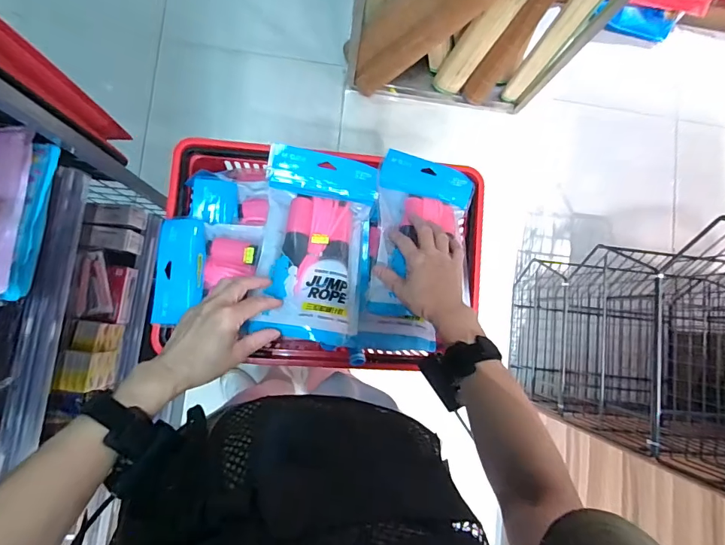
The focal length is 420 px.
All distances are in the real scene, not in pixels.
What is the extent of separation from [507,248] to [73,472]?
143.8cm

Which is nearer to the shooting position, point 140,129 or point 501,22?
point 501,22

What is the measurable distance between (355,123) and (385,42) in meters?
0.301

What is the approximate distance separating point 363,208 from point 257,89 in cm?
107.5

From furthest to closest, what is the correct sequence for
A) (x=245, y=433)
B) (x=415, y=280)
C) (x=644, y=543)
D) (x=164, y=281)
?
(x=164, y=281)
(x=415, y=280)
(x=245, y=433)
(x=644, y=543)

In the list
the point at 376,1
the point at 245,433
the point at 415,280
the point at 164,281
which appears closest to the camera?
the point at 245,433

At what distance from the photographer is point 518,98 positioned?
140.2 cm

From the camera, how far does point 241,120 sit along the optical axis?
146.1cm

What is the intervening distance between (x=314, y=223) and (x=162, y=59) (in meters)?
1.182

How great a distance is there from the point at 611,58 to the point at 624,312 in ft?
4.068

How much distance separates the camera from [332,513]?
0.850 feet

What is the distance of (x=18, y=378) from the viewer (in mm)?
578

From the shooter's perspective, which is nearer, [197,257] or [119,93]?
[197,257]

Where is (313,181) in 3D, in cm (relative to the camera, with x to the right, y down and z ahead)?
(-6.8, -12.7, 58.1)

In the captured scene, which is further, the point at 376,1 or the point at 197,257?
the point at 376,1

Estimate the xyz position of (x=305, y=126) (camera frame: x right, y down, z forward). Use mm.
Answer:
(-198, -509, 1458)

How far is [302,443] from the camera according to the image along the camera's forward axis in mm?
348

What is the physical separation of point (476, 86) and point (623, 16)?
0.597 metres

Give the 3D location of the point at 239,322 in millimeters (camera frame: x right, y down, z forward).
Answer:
(-129, 53, 441)

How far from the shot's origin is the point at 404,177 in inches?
25.15

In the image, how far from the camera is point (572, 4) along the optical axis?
0.994 metres

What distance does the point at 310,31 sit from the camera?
1.547m

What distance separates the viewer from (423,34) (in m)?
1.139
